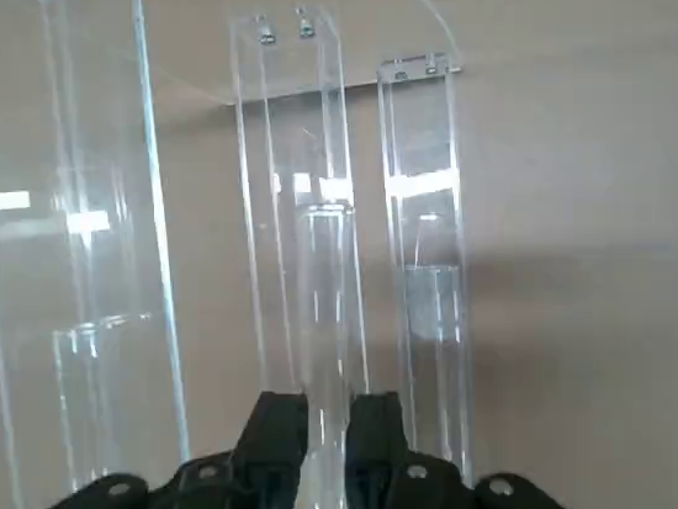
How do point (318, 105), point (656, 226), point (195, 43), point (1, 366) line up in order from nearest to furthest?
point (656, 226) < point (318, 105) < point (195, 43) < point (1, 366)

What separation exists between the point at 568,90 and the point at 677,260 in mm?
120

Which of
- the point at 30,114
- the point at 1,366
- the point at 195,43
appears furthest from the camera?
the point at 1,366

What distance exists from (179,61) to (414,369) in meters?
0.275

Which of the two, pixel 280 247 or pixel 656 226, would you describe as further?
pixel 280 247

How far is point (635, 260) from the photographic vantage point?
0.913 ft

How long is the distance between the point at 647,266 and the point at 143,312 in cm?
34.9

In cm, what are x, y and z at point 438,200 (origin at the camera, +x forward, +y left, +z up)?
(30.8, -6.4, 3.5)

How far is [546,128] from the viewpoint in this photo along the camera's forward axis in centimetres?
28.8

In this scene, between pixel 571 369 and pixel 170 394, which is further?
pixel 170 394

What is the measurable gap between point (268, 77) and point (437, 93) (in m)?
0.116

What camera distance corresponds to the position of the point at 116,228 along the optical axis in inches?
14.51

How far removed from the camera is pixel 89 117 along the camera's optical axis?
14.56 inches

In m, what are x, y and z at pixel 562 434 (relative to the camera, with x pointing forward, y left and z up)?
(0.295, -0.143, -0.115)

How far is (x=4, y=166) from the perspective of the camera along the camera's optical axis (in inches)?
15.67

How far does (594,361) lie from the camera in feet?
0.943

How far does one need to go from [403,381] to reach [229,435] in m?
0.141

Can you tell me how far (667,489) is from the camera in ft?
0.919

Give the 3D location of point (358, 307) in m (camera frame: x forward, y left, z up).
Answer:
(0.325, -0.013, -0.036)

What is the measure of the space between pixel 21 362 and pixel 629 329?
1.521 feet

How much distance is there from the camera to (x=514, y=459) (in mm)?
304

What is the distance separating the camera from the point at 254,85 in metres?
0.335

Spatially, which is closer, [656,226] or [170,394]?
[656,226]
